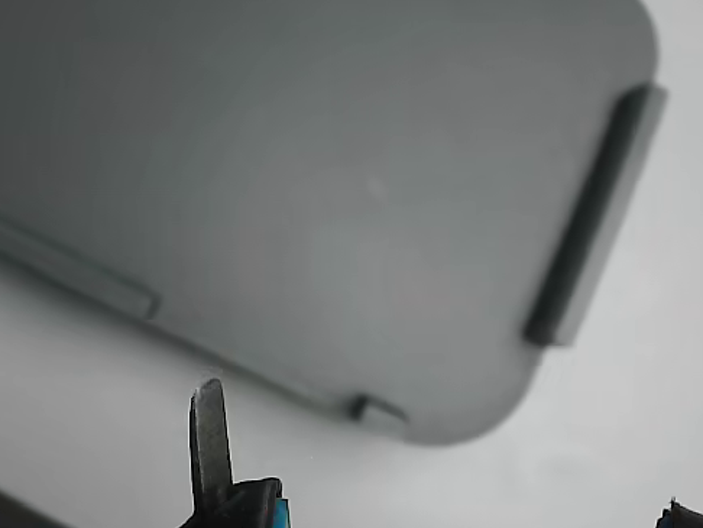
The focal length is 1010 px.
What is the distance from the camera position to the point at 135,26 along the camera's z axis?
0.946ft

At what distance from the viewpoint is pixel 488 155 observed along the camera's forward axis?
0.965 feet

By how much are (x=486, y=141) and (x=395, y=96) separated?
30 mm

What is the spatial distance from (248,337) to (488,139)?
0.301 feet

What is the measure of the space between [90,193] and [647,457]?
0.686 feet

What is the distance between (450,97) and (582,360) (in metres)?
0.105

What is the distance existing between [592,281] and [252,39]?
0.404 ft

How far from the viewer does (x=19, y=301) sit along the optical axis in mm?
321

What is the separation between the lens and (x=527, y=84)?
0.978 ft

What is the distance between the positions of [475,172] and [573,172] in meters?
0.030

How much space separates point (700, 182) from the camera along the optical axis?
351 mm

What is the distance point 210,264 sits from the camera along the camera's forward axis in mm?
283

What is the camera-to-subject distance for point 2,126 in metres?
0.281

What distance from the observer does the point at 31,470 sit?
0.317m

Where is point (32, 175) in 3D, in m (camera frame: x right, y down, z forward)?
(-0.094, -0.027, 0.280)

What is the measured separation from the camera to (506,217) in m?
0.292

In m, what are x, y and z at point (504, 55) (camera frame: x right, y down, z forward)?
(0.047, -0.065, 0.299)

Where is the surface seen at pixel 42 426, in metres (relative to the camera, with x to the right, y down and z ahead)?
(-0.105, 0.054, 0.320)
